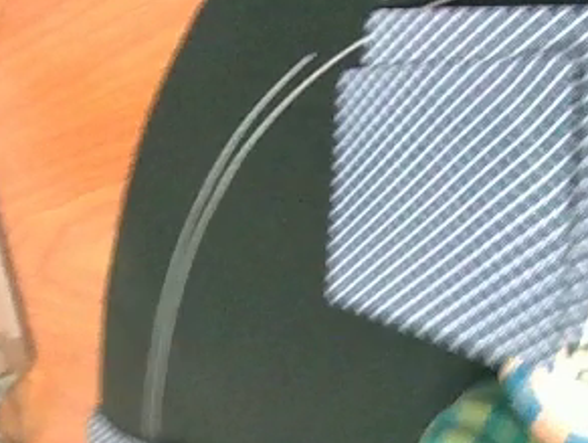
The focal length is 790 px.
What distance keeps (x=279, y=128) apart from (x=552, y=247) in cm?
11.0

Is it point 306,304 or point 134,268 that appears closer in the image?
point 306,304

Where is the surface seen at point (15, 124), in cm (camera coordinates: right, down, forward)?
(-13.9, -4.9, 41.9)

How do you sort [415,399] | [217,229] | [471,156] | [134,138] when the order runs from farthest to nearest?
[134,138] > [217,229] > [415,399] > [471,156]

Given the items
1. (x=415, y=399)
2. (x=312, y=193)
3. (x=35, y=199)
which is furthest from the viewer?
(x=35, y=199)

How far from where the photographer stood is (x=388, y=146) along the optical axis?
192 millimetres

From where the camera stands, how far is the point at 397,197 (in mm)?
190

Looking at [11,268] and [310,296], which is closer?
[310,296]

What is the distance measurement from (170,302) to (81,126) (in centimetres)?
9.8

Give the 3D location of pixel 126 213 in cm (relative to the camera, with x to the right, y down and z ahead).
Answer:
(-6.5, -0.3, 32.5)

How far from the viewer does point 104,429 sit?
1.192ft

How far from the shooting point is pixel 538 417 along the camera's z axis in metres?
0.154

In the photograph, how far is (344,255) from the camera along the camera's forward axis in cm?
21.1

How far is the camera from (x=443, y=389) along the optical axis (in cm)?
19.1

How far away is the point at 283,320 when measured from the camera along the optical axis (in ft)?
0.798

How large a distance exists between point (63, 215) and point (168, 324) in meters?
0.105

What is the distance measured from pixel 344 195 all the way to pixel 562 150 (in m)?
0.078

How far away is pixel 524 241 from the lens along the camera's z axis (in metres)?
0.151

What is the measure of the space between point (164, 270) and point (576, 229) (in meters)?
0.192

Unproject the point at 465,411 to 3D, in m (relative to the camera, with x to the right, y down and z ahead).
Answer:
(0.037, 0.041, 0.168)

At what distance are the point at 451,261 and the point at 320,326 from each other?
6.7 centimetres

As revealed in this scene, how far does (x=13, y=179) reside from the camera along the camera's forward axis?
0.431 metres

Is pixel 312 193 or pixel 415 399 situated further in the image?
pixel 312 193
